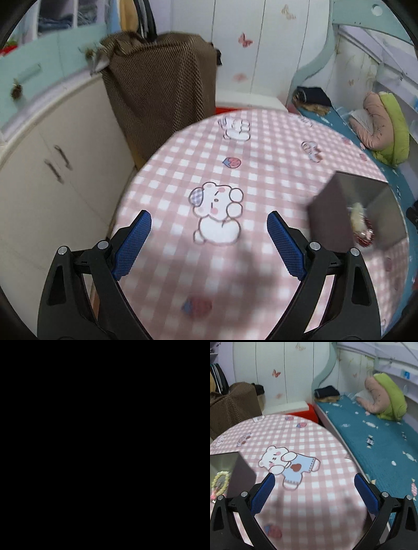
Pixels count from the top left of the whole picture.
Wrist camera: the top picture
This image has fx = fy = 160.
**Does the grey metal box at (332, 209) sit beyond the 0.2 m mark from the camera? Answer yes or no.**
No.

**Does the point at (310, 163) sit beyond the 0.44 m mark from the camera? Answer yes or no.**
No.

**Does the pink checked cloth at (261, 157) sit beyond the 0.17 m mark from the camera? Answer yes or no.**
Yes.

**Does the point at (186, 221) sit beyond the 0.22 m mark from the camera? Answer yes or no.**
No.

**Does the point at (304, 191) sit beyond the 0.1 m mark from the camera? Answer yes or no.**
Yes.

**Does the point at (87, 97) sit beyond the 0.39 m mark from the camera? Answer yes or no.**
Yes.

